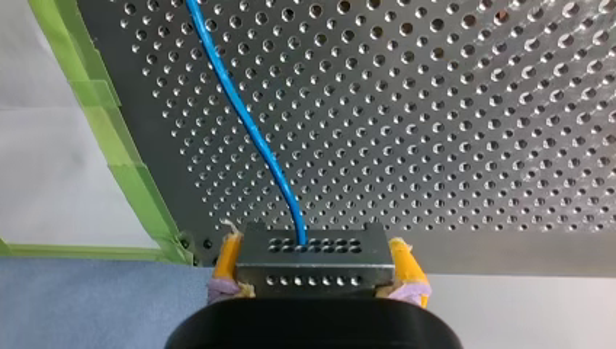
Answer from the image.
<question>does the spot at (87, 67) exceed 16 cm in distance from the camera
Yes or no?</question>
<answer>yes</answer>
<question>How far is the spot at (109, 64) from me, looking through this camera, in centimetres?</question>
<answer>36.4 cm</answer>
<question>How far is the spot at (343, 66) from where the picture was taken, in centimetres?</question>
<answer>32.4 cm</answer>
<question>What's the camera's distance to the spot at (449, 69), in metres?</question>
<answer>0.311 m</answer>
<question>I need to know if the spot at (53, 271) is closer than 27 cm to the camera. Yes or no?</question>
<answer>no</answer>
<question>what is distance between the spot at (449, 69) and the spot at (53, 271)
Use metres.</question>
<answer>0.636 m</answer>
